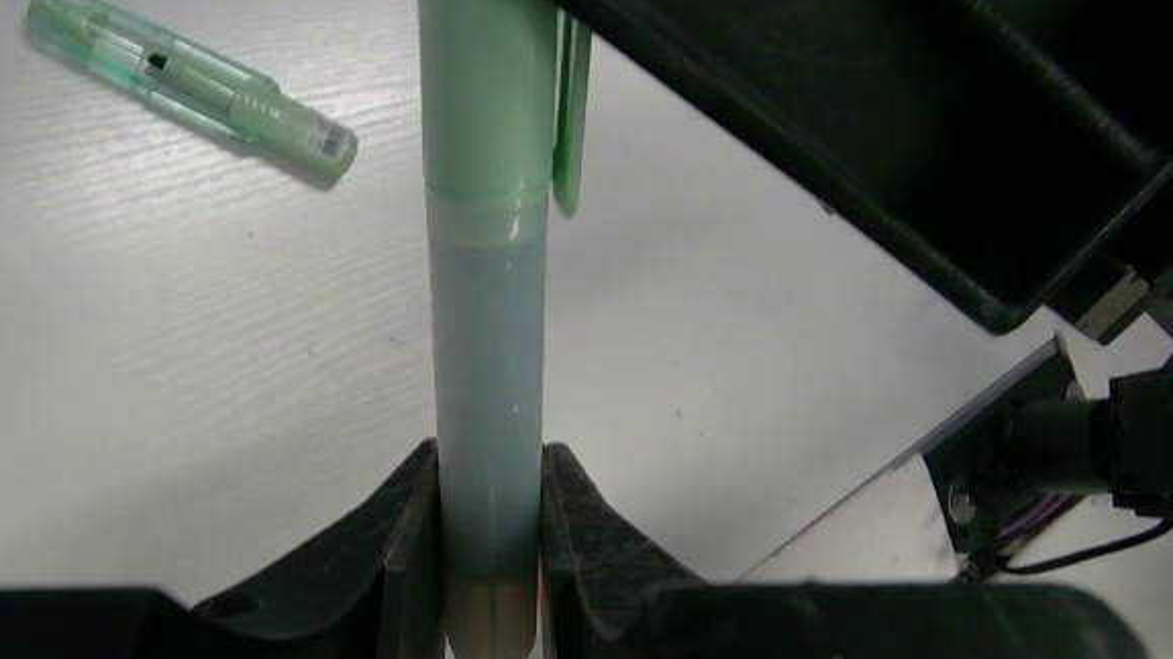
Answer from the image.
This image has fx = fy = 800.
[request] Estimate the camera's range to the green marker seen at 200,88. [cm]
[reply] approximately 29 centimetres
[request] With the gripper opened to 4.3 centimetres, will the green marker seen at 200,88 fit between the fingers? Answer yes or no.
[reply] yes
